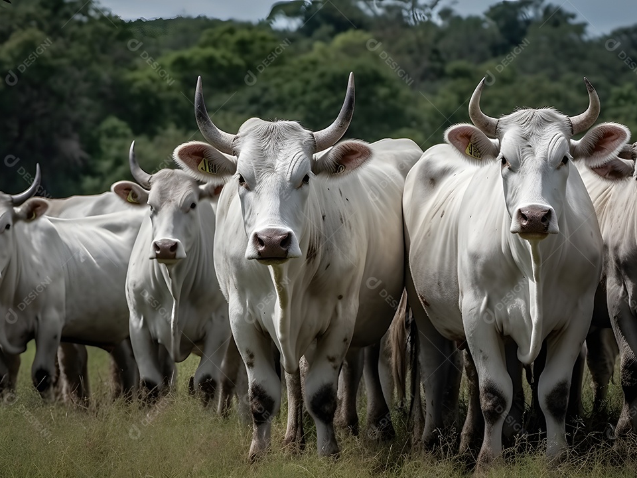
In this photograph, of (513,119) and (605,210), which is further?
(605,210)

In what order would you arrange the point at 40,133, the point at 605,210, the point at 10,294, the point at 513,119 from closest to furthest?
the point at 513,119 → the point at 605,210 → the point at 10,294 → the point at 40,133

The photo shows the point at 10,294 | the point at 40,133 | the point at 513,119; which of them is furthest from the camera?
the point at 40,133

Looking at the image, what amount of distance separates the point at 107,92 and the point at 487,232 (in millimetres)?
57734

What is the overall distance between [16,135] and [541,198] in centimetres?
5192

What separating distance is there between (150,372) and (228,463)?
405cm

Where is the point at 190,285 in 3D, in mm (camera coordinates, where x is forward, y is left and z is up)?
(16068, 1038, -380)

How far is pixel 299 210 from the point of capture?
1128cm

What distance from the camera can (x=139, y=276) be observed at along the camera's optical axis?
53.0 feet

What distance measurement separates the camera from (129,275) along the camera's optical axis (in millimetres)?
16399

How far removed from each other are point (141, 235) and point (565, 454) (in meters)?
6.44

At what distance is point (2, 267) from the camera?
1689cm

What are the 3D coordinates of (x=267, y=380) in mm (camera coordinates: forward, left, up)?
(12252, 319, -878)

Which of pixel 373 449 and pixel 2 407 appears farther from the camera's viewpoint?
pixel 2 407

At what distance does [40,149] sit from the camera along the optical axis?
62608 mm

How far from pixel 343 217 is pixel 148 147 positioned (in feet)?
158

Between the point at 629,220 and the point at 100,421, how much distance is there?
400cm

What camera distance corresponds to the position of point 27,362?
28443 millimetres

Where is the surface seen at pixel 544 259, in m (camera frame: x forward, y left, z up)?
(11.04, -1.26, -0.11)

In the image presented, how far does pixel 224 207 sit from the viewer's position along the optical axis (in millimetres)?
13027

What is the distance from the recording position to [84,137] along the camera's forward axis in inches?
2524

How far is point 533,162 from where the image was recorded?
10.8 metres

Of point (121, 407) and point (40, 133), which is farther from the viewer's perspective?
point (40, 133)
